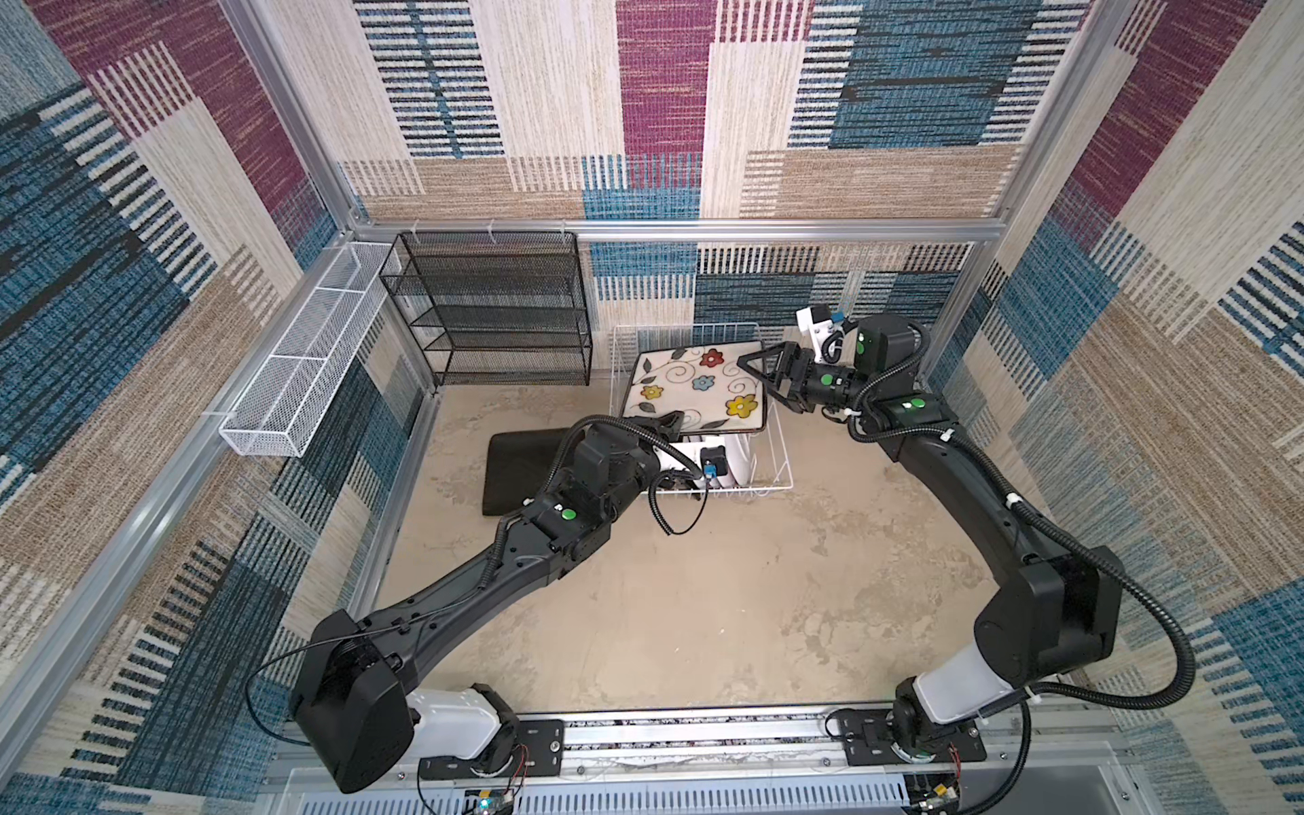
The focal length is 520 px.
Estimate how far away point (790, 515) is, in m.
1.00
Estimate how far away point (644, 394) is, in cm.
79.3
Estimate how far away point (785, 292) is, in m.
1.11
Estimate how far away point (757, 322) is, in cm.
116.4
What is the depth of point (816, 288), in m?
1.11
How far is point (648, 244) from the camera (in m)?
1.01
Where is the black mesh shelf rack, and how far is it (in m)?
(483, 308), 1.125 m
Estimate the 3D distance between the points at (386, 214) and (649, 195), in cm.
48.4
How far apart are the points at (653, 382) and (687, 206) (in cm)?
36.4
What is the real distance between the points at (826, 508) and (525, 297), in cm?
76.1
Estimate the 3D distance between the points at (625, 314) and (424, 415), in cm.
53.2
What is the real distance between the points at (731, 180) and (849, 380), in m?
0.45
